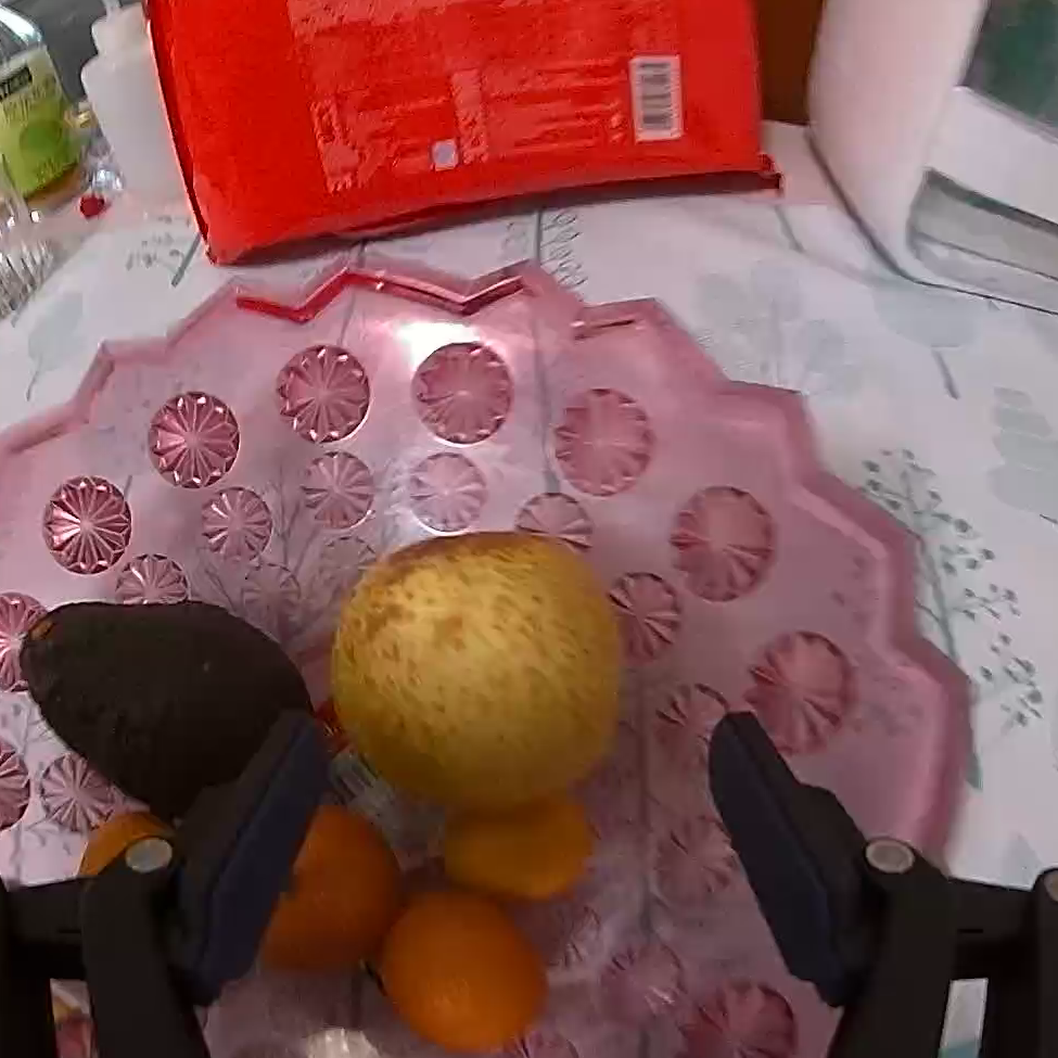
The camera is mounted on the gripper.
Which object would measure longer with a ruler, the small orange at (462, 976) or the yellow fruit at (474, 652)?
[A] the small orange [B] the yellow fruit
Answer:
B
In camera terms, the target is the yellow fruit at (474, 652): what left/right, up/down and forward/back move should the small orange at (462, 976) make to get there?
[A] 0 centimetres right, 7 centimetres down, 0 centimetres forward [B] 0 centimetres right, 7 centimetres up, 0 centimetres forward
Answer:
B
